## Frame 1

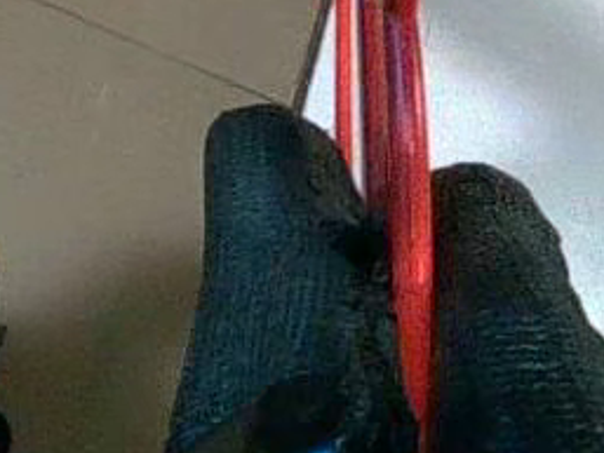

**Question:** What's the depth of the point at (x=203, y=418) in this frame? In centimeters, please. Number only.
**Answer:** 6.2

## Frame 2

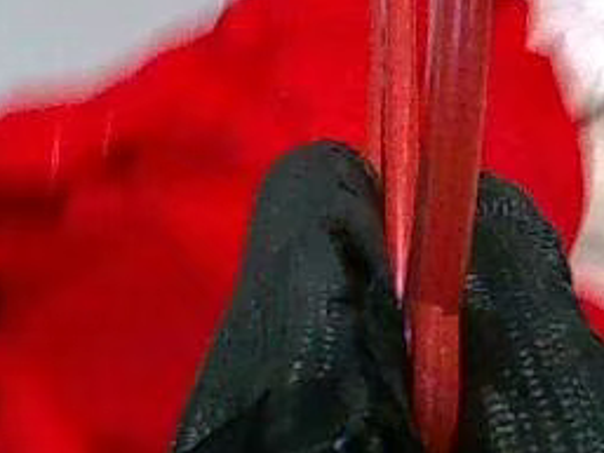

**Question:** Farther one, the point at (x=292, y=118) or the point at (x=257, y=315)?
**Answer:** point at (x=292, y=118)

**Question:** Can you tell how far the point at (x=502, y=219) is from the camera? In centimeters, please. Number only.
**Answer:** 7.7

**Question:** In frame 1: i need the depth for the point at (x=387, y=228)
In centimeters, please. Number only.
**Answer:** 7.4

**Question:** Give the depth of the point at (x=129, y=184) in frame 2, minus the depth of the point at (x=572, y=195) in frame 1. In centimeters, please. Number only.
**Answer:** -9.1

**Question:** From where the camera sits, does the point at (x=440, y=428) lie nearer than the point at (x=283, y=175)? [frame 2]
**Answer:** yes

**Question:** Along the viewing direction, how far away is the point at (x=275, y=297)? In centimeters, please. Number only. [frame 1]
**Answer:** 6.6

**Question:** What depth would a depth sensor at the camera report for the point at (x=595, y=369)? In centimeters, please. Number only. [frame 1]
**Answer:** 6.3

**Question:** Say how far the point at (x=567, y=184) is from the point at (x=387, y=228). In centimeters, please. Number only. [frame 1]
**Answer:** 28.9

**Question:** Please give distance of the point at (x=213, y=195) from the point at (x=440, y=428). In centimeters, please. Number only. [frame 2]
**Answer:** 16.3

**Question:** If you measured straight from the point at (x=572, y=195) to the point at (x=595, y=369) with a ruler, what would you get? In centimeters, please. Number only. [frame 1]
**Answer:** 29.6

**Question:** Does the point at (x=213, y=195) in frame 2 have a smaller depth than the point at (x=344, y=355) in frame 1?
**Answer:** no

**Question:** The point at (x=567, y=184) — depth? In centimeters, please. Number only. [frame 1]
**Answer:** 34.8

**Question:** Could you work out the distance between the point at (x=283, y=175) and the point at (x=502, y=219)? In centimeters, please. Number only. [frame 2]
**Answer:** 2.0

